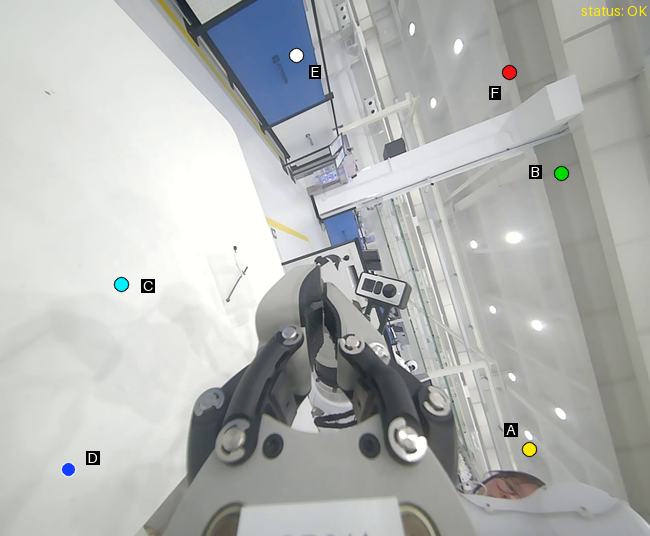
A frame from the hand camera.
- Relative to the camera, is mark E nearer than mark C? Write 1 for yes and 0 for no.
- 0
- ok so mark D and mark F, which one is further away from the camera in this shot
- Mark F.
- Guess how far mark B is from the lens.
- About 8.9 feet.
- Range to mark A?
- About 12.4 feet.
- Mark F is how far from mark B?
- About 4.7 feet.
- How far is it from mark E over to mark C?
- About 7.4 feet.
